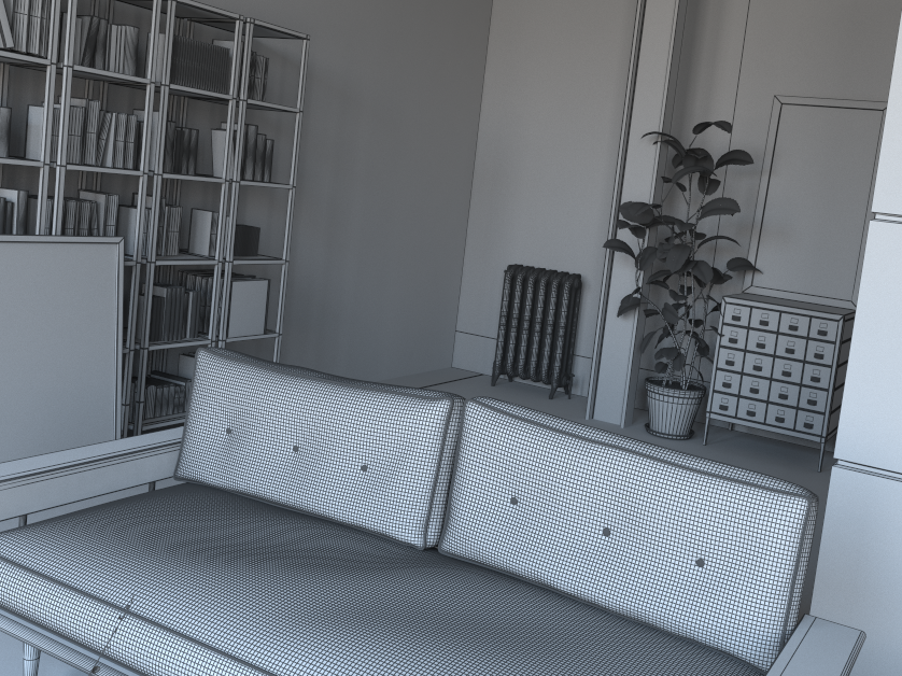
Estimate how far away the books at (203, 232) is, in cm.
515.7
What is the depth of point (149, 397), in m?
4.904
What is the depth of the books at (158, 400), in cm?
499.5
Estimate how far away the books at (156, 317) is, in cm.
483.5
